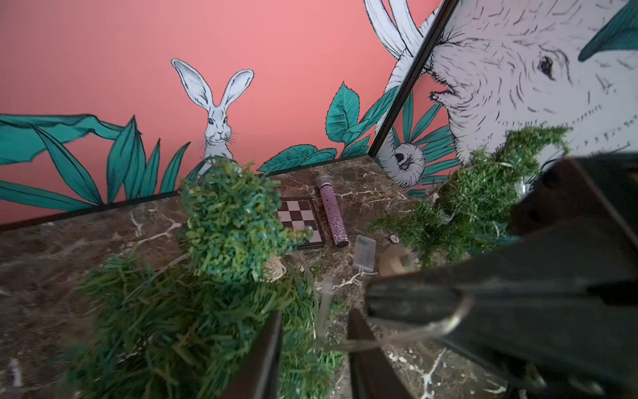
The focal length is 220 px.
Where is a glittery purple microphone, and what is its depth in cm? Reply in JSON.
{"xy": [340, 236], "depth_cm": 58.5}
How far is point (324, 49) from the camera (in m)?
0.585
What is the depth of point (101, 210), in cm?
48.6
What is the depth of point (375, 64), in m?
0.716
